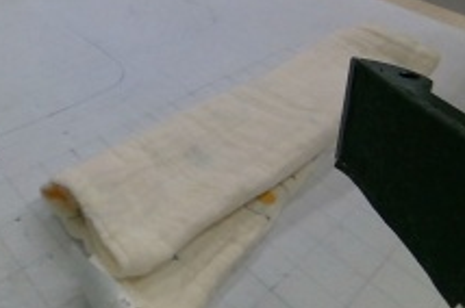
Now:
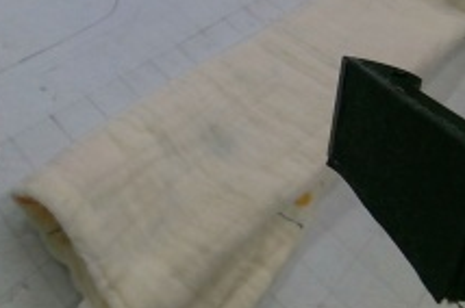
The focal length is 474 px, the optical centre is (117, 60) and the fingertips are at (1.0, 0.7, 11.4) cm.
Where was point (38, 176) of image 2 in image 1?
[59, 170]
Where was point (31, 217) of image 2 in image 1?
[56, 209]
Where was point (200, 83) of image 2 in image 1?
[184, 120]
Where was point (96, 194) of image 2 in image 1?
[101, 182]
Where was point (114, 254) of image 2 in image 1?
[113, 218]
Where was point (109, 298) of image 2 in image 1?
[109, 244]
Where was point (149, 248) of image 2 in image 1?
[142, 224]
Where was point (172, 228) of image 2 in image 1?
[160, 212]
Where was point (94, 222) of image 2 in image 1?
[99, 197]
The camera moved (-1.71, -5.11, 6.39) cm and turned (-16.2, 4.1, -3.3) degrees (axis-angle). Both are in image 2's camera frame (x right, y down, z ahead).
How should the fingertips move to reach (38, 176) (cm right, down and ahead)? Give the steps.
Same point in image 1: (59, 170)
Lens distortion: small
With the camera's turn undone = (59, 170) rotated by (16.2, -4.1, 3.3) degrees = (23, 30)
Shift in y = 30 - 176 = -146 px
Pixels from centre = 30 - 60 = -30 px
Depth = (focal length * move down - pixels from centre * move ahead) / shift = (474 * (-5.11) - (-30) * 6.39) / (-146) = (-2422.14 - (-191.7)) / (-146) = -2230.44 / (-146) = 15.3 cm
Right of the camera = (x - centre x) * depth / focal length = (38 - 117) * 15.3 / 474 = -2.6 cm
Down from the camera = (y - centre y) * depth / focal length = (176 - 60) * 15.3 / 474 = 3.7 cm
From the fingertips = (right, down, depth) - fingertips = (-2.6, 3.7, 15.3) - (1.0, 0.7, 11.4) = (-3.6, 3.0, 3.9) cm
Between the fingers? no
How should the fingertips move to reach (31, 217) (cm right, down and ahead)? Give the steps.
Same point in image 1: (56, 209)
Lens distortion: small
With the camera's turn undone = (56, 209) rotated by (16.2, -4.1, 3.3) degrees = (20, 67)
Shift in y = 67 - 217 = -150 px
Pixels from centre = 67 - 60 = 7 px
Depth = (focal length * move down - pixels from centre * move ahead) / shift = (474 * (-5.11) - 7 * 6.39) / (-150) = (-2422.14 - 44.73) / (-150) = -2466.87 / (-150) = 16.4 cm
Right of the camera = (x - centre x) * depth / focal length = (31 - 117) * 16.4 / 474 = -3.0 cm
Down from the camera = (y - centre y) * depth / focal length = (217 - 60) * 16.4 / 474 = 5.4 cm
From the fingertips = (right, down, depth) - fingertips = (-3.0, 5.4, 16.4) - (1.0, 0.7, 11.4) = (-4.0, 4.7, 5.0) cm
Between the fingers? no
